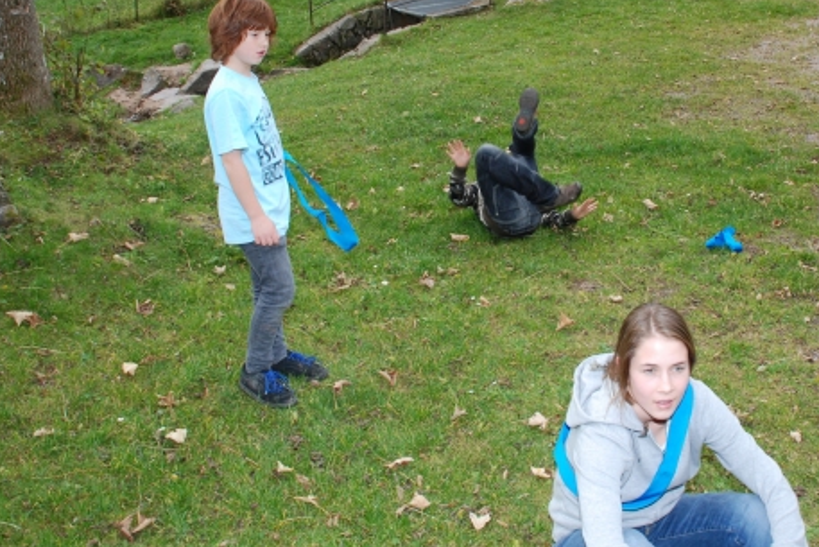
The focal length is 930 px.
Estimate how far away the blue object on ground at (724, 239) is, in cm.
685.9
